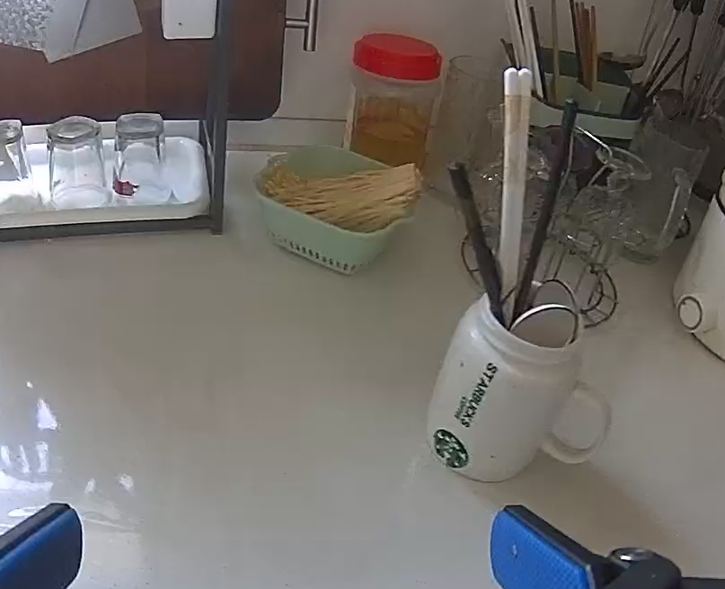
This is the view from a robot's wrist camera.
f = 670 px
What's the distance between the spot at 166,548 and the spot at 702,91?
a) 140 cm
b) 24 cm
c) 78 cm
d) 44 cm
c
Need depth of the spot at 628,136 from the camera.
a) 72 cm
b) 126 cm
a
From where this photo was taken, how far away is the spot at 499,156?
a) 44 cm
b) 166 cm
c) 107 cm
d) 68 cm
d
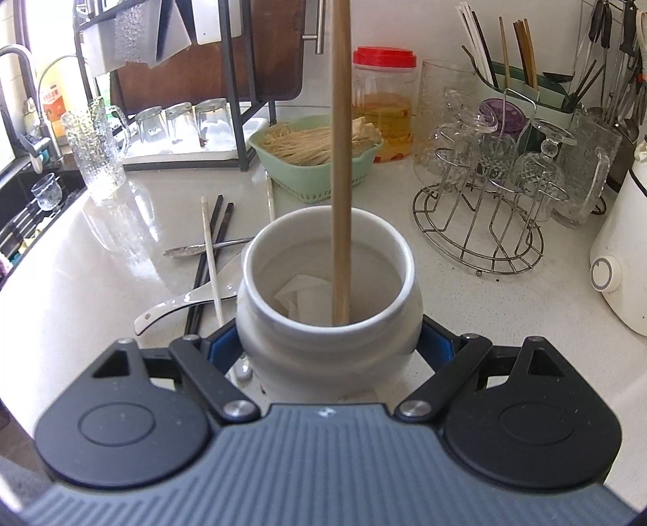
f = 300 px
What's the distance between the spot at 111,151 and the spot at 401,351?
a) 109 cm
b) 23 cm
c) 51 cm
c
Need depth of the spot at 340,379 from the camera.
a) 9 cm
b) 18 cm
a
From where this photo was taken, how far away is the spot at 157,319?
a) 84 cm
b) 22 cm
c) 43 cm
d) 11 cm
b
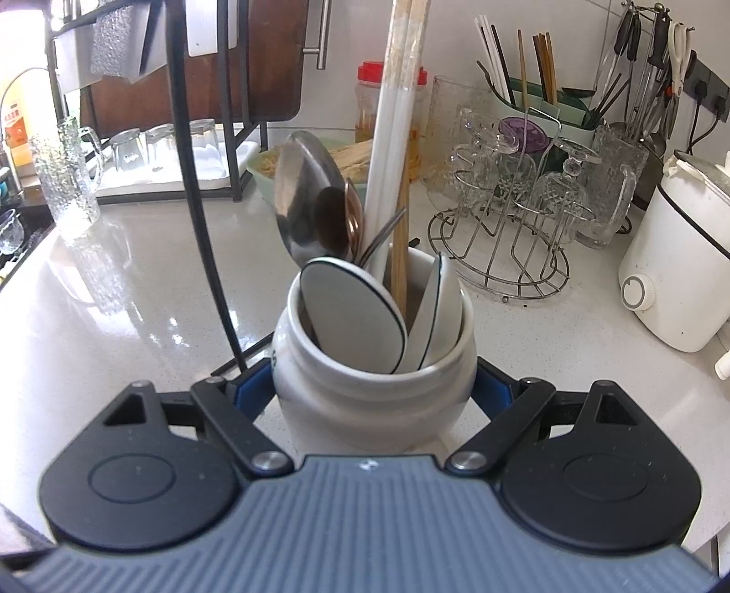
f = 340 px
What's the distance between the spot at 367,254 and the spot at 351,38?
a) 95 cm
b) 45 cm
b
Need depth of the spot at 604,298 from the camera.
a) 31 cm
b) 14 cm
a
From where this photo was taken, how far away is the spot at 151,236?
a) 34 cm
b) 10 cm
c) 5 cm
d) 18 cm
a
